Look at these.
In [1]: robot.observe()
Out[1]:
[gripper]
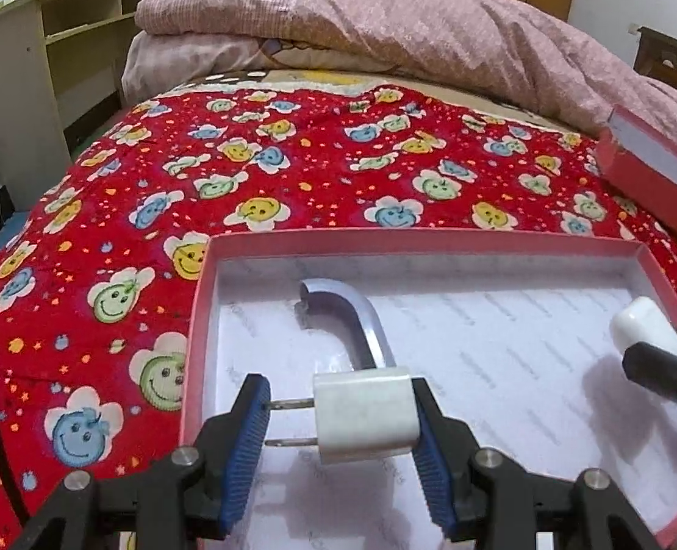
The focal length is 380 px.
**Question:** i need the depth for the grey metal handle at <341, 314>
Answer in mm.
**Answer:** Approximately 171 mm.

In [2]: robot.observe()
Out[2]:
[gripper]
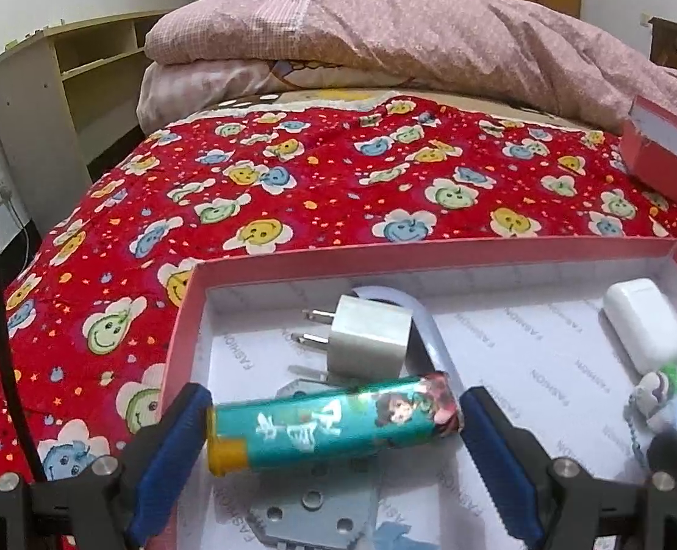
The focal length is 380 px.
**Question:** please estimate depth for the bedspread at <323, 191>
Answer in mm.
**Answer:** 258 mm, roughly.

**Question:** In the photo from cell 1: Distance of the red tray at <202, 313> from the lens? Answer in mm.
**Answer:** 142 mm.

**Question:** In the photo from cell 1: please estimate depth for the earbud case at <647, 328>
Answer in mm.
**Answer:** Its depth is about 135 mm.

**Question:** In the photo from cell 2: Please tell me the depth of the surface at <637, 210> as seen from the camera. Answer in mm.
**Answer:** Around 237 mm.

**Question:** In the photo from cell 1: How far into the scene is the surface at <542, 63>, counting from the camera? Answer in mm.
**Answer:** 535 mm from the camera.

